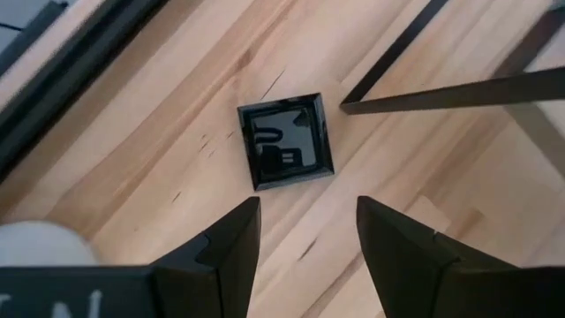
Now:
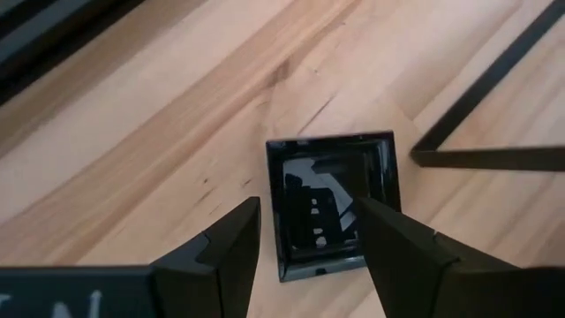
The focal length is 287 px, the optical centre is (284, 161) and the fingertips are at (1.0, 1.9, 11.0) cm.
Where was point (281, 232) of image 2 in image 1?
[253, 165]
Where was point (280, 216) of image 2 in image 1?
[252, 156]
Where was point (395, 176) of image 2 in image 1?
[324, 124]
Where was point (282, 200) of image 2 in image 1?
[253, 145]
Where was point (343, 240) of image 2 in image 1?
[294, 166]
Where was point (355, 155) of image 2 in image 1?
[299, 110]
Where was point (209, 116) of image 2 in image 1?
[201, 94]
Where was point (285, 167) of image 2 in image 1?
[253, 123]
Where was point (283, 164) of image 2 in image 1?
[252, 121]
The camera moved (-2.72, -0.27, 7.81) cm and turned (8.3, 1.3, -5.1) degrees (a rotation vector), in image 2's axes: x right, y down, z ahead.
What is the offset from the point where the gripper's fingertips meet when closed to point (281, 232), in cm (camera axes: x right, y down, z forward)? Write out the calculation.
In image 1: (253, 165)
Lens distortion: small
With the camera's turn undone = (253, 165) rotated by (-8.3, -1.3, 5.1) degrees = (244, 204)
Disparity in x = 244 - 281 = -37 px
Pixels from centre = 244 - 284 = -40 px
Depth = (focal length * move right - pixels from centre * move ahead) / disparity = (287 * (-2.72) - (-40) * 7.81) / (-37) = (-780.64 - (-312.4)) / (-37) = -468.24 / (-37) = 12.7 cm
Right of the camera = (x - centre x) * depth / focal length = (281 - 284) * 12.7 / 287 = -0.1 cm
Down from the camera = (y - centre y) * depth / focal length = (232 - 161) * 12.7 / 287 = 3.1 cm
From the fingertips = (right, down, depth) - fingertips = (-0.1, 3.1, 12.7) - (1.0, 1.9, 11.0) = (-1.1, 1.2, 1.7) cm
Between the fingers? maybe
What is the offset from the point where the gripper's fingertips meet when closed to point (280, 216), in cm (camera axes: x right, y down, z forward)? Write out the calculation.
In image 1: (252, 156)
Lens distortion: small
With the camera's turn undone = (252, 156) rotated by (-8.3, -1.3, 5.1) degrees = (244, 195)
Disparity in x = 244 - 280 = -36 px
Pixels from centre = 244 - 284 = -40 px
Depth = (focal length * move right - pixels from centre * move ahead) / disparity = (287 * (-2.72) - (-40) * 7.81) / (-36) = (-780.64 - (-312.4)) / (-36) = -468.24 / (-36) = 13.0 cm
Right of the camera = (x - centre x) * depth / focal length = (280 - 284) * 13.0 / 287 = -0.2 cm
Down from the camera = (y - centre y) * depth / focal length = (216 - 161) * 13.0 / 287 = 2.5 cm
From the fingertips = (right, down, depth) - fingertips = (-0.2, 2.5, 13.0) - (1.0, 1.9, 11.0) = (-1.2, 0.6, 2.0) cm
Between the fingers? no
